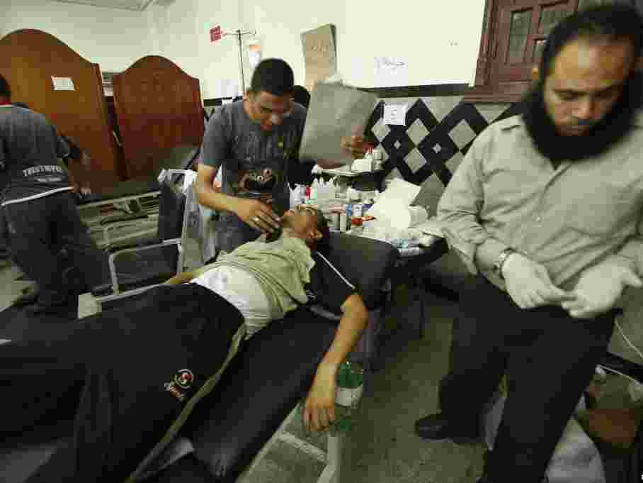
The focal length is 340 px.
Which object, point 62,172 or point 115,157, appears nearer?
point 62,172

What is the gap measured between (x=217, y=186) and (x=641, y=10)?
215 centimetres

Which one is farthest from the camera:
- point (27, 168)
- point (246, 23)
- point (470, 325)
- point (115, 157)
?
point (115, 157)

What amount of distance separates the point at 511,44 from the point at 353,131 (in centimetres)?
93

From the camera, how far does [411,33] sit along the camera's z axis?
2.15 m

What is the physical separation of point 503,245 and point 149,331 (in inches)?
42.9

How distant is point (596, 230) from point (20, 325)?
3.26 meters

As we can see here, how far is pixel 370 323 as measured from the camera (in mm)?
1731

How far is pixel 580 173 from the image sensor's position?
912mm

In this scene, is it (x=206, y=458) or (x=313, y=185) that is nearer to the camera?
(x=206, y=458)

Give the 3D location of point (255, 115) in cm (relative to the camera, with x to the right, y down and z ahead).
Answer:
(-31, -59, 160)

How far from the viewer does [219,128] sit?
1.60 metres

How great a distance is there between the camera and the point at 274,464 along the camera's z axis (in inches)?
53.1

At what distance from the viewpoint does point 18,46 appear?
3735 millimetres

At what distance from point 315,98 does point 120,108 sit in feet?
13.3

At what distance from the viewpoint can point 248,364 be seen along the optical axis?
1.16 m

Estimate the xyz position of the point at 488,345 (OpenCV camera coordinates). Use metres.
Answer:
(0.53, 0.33, 1.12)

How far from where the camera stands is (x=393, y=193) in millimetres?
1955

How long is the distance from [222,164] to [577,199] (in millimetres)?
1457

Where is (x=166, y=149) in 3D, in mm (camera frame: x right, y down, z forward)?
(-2297, -1365, 5000)

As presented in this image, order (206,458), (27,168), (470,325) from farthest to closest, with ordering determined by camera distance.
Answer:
(27,168), (470,325), (206,458)

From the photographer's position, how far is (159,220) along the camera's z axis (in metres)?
2.20

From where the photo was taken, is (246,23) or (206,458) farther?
(246,23)
